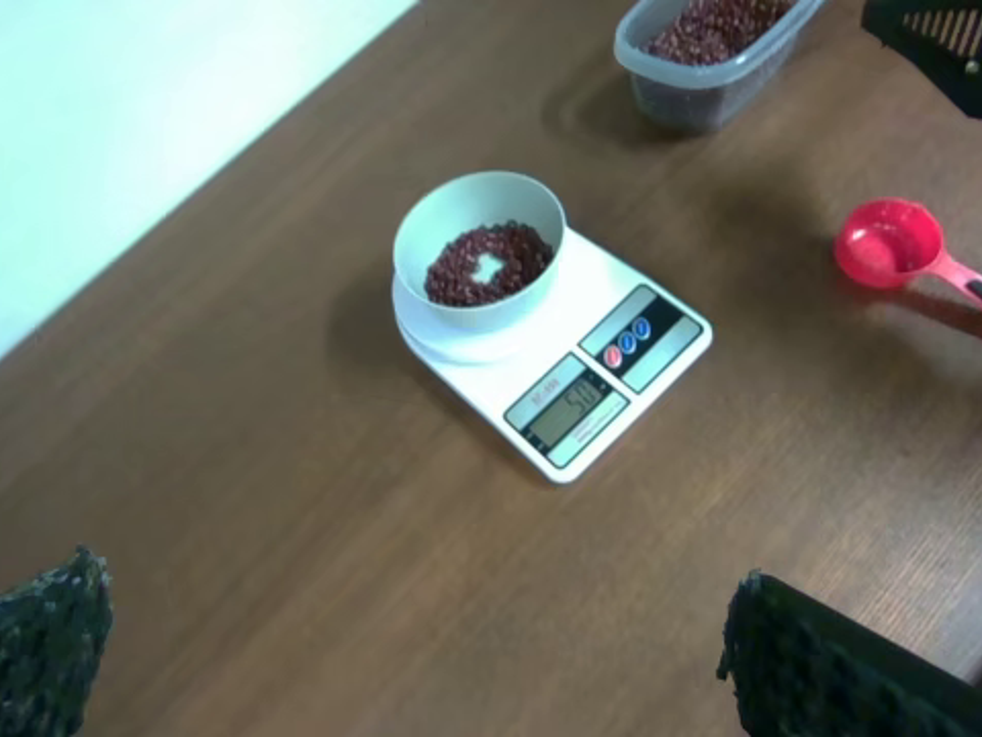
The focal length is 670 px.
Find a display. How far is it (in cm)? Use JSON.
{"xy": [579, 398], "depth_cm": 44.8}
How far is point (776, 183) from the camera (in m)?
0.512
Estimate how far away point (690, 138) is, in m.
0.558
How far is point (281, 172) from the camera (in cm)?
68.5
